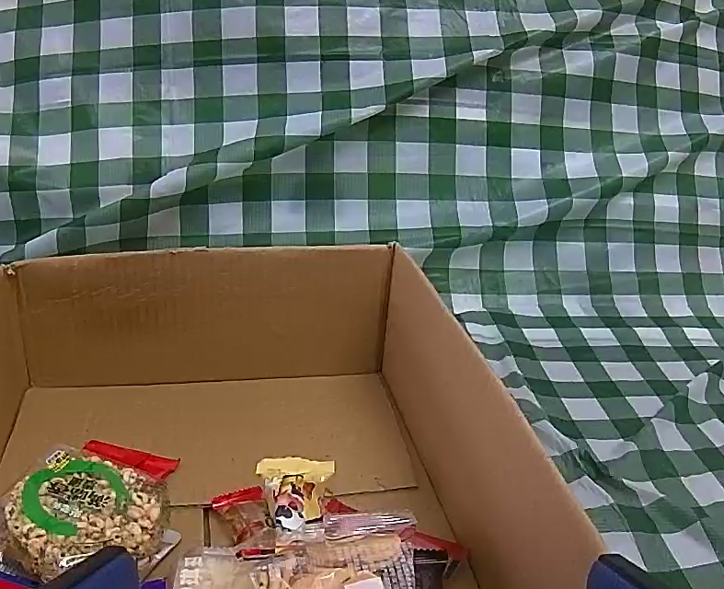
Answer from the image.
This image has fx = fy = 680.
Looking at the surface at (643, 460) and the surface at (637, 372), the camera sits closer to the surface at (643, 460).
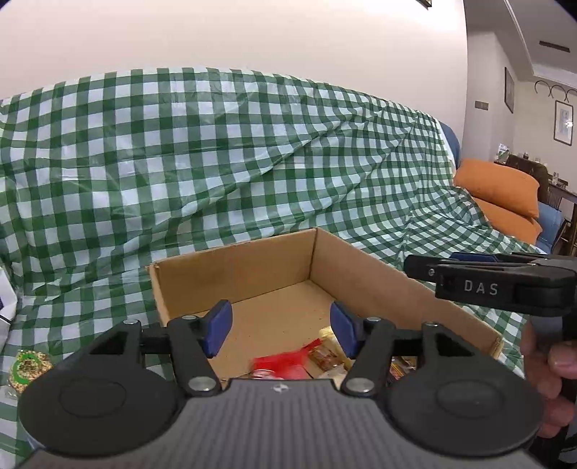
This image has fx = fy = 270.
Looking at the surface at (248, 56) and the surface at (156, 171), the camera sits closer to the surface at (156, 171).
